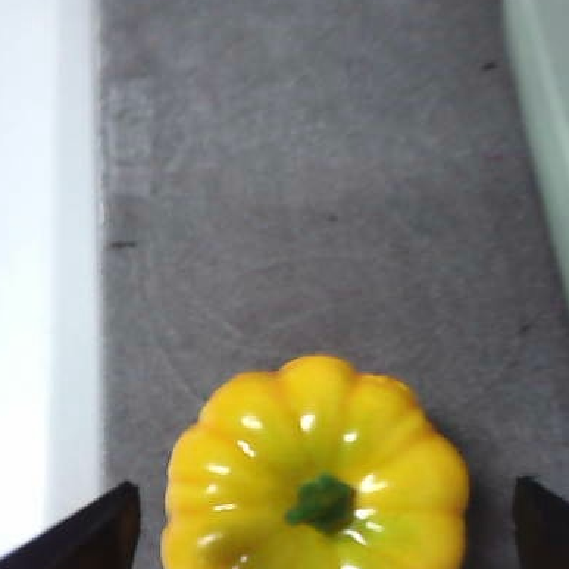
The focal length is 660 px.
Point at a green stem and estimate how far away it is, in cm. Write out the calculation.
Pixel: (325, 499)
Opposite edges: (299, 493), (349, 520)
Span in pixels = √((349 − 299)² + (520 − 493)²) = 57 px
Actual span ≈ 1.3 cm
Depth = focal length × actual span ÷ span in pixels = 660 × 1.3 ÷ 57 = 15.1 cm
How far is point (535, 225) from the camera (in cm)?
23.9
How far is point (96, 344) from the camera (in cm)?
22.4
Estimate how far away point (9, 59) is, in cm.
26.3
